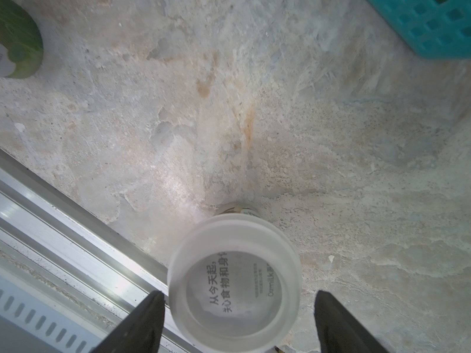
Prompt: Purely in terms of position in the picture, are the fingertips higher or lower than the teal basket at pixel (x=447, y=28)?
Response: Lower.

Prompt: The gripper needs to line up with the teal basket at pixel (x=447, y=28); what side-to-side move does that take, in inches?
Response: Right: 4 inches.

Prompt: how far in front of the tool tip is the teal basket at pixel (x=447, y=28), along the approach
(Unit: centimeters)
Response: ~7 centimeters.

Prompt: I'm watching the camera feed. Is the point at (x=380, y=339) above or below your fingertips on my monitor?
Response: Below.

